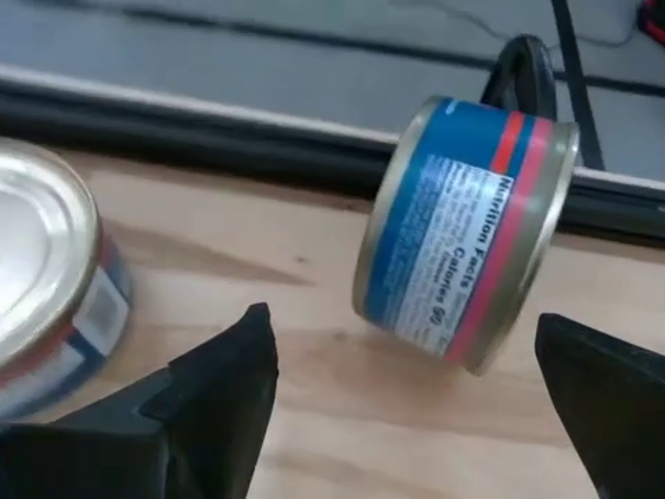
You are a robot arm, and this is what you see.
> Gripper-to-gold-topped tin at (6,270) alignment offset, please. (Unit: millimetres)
In the wrist camera view, aligning the jaws with the gold-topped tin at (6,270) takes a move of 118mm to the left and 4mm up.
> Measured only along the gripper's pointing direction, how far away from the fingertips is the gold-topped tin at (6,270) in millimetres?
The forward offset of the gold-topped tin at (6,270) from the gripper's fingertips along the approach axis is 25mm.
